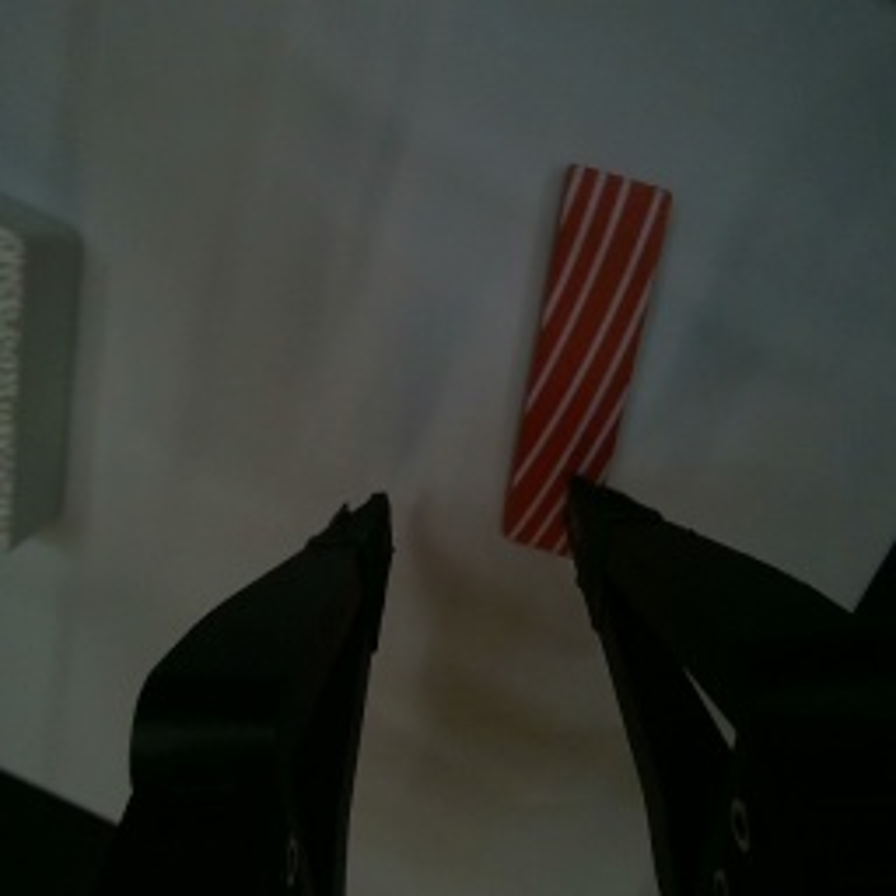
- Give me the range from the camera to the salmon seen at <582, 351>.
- About 14.4 centimeters
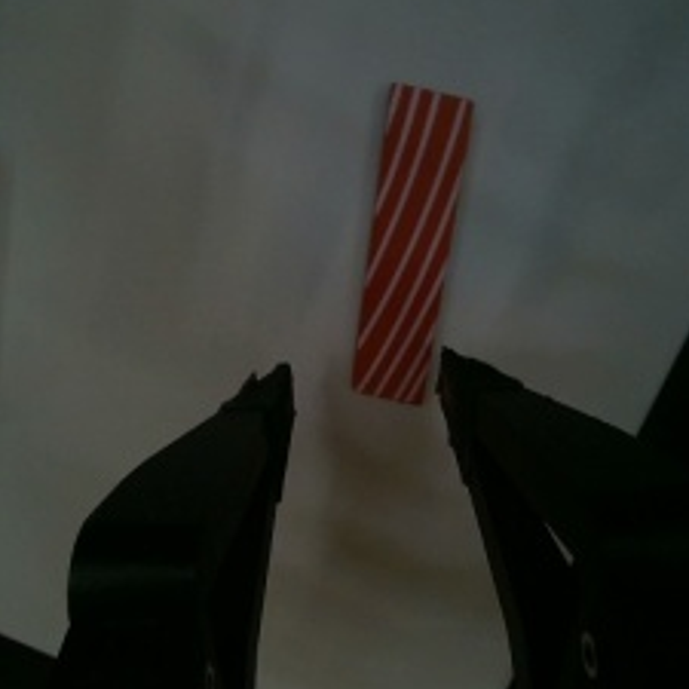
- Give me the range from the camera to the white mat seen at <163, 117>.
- About 15.4 centimeters
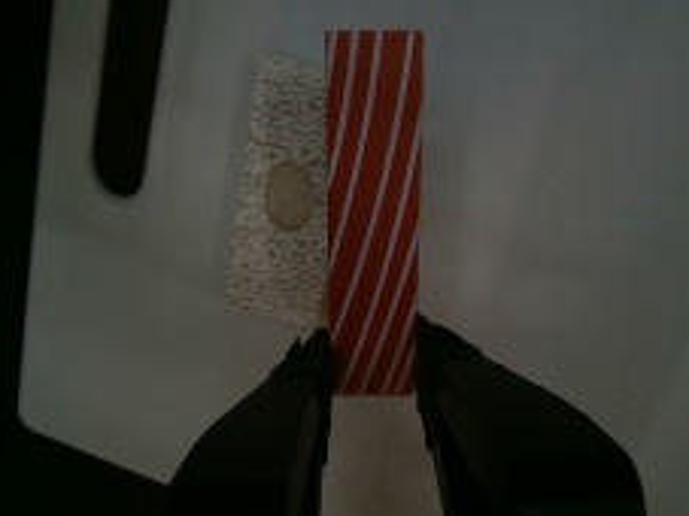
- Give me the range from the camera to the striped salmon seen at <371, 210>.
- About 13.0 centimeters
